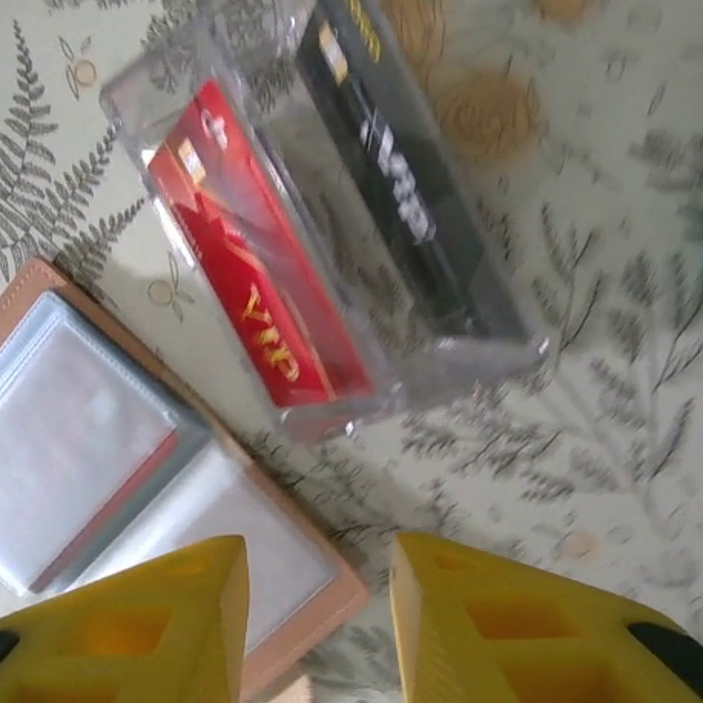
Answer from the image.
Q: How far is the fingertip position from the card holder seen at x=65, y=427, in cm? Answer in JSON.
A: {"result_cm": 13.6}
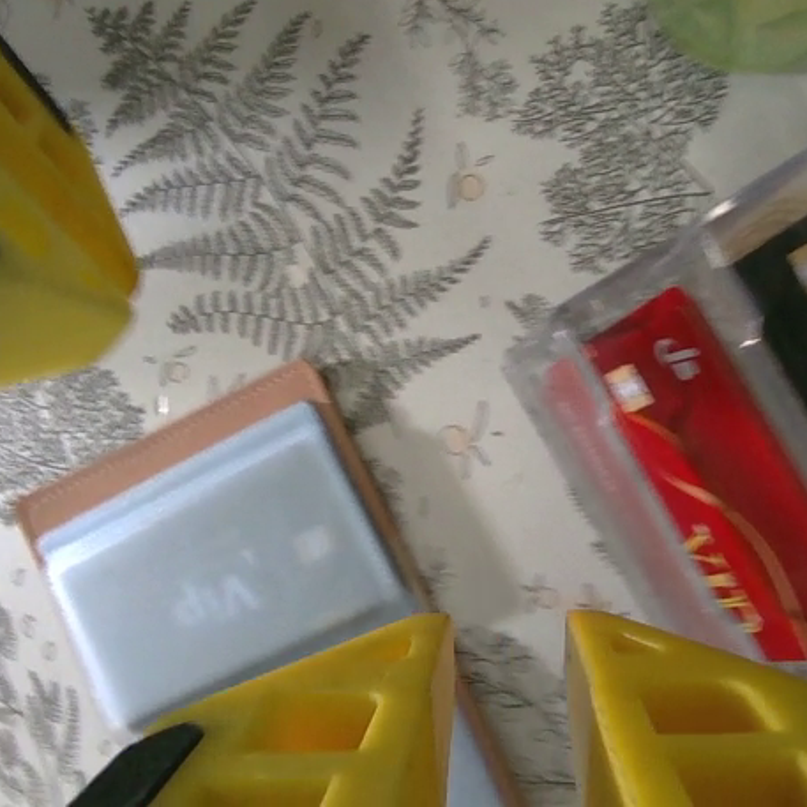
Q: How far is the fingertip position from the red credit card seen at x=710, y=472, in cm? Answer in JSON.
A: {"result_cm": 8.1}
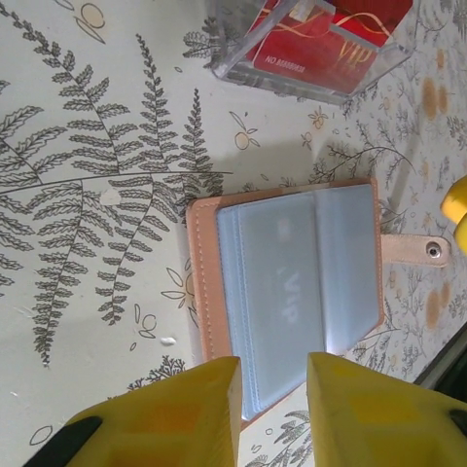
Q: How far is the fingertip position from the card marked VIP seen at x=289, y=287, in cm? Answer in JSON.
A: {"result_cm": 9.1}
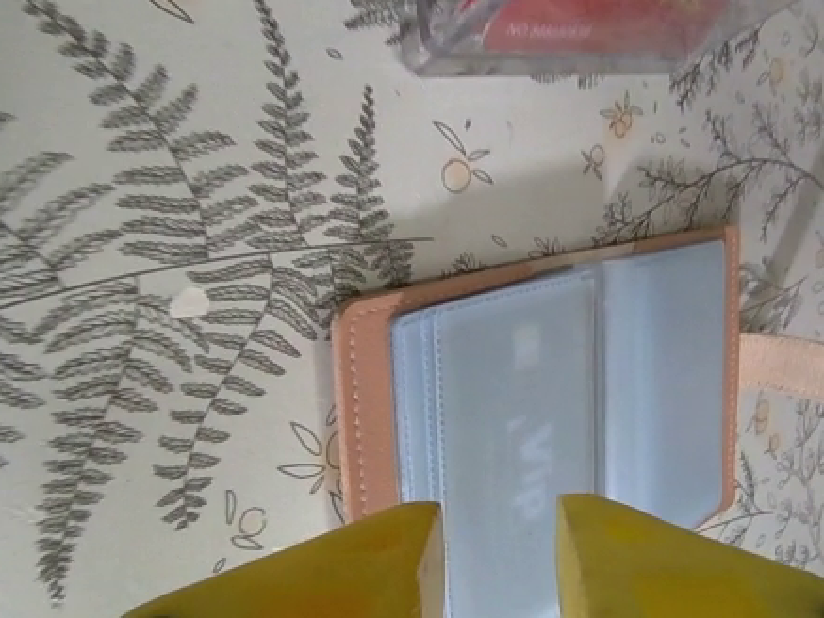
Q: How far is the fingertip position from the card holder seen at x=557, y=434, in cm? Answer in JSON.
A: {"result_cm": 10.1}
